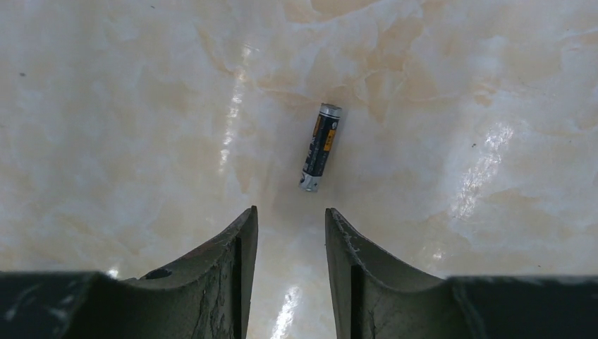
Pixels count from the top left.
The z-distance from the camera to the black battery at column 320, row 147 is 14.2 cm.
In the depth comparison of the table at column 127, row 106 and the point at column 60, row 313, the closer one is the point at column 60, row 313.
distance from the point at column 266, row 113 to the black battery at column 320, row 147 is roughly 3.3 cm
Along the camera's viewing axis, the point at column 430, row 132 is 13.8 cm out.
